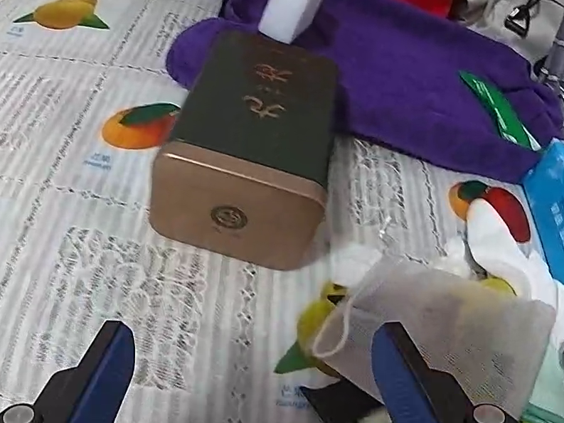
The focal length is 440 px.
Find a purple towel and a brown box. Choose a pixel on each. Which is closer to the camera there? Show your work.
Purple towel: pixel (400, 42), depth ≈ 41.8 cm
Brown box: pixel (246, 154), depth ≈ 19.2 cm
Compare the depths: 19.2 < 41.8
Closer: brown box
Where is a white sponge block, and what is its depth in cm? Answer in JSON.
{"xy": [294, 3], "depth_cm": 31.6}
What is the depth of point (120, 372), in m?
0.098
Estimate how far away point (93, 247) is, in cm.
21.7
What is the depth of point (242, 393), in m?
0.189
